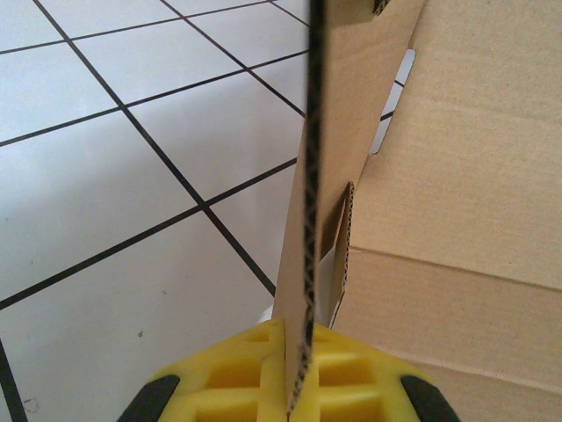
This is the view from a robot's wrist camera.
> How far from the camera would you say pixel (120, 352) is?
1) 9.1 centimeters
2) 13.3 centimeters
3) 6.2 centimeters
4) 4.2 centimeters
2
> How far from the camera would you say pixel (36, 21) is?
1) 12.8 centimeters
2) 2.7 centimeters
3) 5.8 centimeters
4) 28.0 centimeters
4
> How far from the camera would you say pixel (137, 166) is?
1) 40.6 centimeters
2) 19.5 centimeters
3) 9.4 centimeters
2
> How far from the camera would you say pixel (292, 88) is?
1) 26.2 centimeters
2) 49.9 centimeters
1
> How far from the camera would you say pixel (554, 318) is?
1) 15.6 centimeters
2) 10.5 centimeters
1
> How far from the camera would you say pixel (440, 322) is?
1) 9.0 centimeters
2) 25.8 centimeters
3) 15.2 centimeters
3
